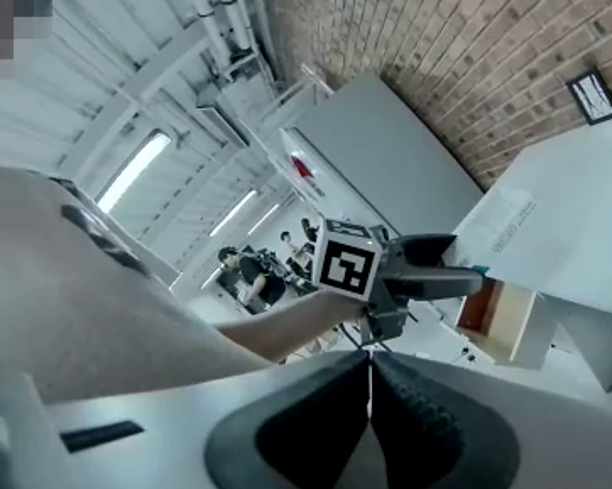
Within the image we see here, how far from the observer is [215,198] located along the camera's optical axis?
4.637m

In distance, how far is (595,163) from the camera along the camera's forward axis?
1.082 feet

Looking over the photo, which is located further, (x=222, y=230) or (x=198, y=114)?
(x=222, y=230)

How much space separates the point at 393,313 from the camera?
28.6cm

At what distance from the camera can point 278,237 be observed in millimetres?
4758

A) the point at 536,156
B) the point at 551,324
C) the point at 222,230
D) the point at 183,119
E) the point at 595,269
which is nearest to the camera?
the point at 595,269

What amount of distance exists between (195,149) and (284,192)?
180.6 cm

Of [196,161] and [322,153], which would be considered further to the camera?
[196,161]

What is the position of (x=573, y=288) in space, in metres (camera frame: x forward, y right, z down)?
(0.249, 0.390, 0.077)

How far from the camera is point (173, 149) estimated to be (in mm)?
2962

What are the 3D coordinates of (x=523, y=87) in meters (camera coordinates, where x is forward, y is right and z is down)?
(0.551, 0.686, -0.524)

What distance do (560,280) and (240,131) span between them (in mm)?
3400

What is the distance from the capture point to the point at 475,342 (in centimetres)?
58.5

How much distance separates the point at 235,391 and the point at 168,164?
3667 mm

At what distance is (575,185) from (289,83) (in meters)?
2.714

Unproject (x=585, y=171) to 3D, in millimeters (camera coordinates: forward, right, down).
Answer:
(348, 625, -161)

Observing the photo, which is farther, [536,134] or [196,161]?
[196,161]

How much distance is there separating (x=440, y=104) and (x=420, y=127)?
0.515 ft

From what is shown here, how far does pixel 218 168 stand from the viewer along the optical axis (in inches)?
147.74

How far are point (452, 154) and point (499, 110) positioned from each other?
48.4 centimetres

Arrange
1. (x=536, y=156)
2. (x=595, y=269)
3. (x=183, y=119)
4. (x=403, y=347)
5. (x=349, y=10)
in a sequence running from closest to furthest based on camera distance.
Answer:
(x=595, y=269) → (x=536, y=156) → (x=349, y=10) → (x=403, y=347) → (x=183, y=119)

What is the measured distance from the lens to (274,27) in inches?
65.55

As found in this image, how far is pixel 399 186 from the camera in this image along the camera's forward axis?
44.03 inches
